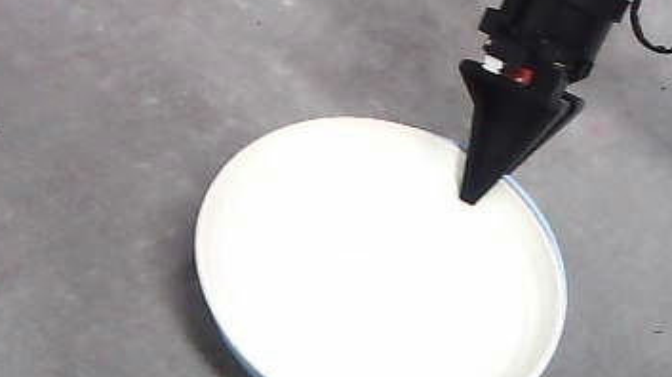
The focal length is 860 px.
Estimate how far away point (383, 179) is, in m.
0.535
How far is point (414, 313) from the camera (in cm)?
49.6
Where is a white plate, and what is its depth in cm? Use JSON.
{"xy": [391, 305], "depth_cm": 49.7}
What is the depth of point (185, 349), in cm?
48.9
